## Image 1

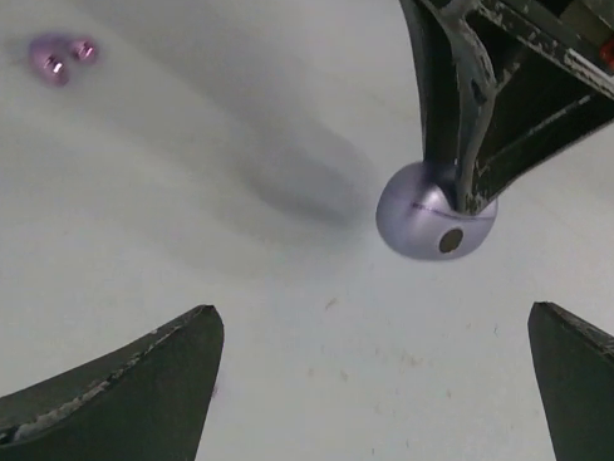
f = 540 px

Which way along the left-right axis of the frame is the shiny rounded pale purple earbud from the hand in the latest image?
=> left
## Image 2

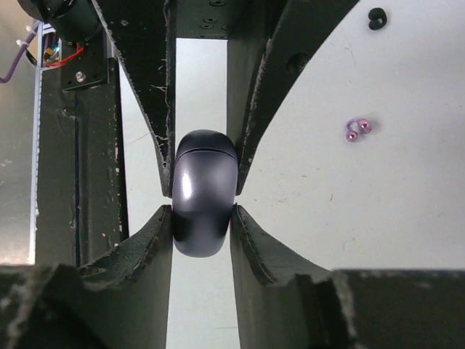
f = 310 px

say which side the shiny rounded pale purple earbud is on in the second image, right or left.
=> right
